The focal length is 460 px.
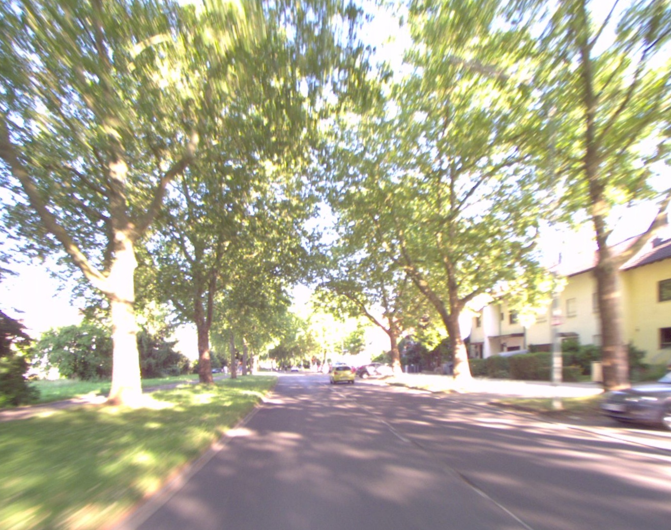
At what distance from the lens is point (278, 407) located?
697 inches

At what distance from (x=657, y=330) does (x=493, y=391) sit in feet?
44.6

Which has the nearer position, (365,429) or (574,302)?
(365,429)

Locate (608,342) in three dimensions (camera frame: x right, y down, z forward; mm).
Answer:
(7288, 2177, 12818)

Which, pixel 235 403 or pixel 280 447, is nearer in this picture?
pixel 280 447

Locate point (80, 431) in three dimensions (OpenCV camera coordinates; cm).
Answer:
(-614, 391, 1013)

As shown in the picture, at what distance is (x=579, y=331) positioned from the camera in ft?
109

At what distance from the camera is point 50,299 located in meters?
28.8

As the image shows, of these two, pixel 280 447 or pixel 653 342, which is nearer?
pixel 280 447

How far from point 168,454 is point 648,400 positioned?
9286 mm

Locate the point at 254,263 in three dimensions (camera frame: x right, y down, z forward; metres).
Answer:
(-5.36, 0.09, 30.54)

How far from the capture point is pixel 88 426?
1063 cm

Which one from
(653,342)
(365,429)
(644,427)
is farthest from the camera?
(653,342)

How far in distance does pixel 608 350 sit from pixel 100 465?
41.5ft

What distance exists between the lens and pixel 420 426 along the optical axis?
1138cm

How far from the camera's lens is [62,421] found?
38.0 feet

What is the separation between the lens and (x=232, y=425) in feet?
37.2

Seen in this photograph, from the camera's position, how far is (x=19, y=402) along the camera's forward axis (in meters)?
17.6

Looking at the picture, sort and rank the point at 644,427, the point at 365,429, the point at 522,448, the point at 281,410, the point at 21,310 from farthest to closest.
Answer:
the point at 21,310 > the point at 281,410 > the point at 365,429 > the point at 644,427 > the point at 522,448

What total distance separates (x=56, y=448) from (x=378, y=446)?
6122mm

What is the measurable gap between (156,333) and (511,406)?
57374 mm

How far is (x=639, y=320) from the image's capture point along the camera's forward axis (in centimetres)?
2952

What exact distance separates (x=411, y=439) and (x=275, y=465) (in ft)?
11.8
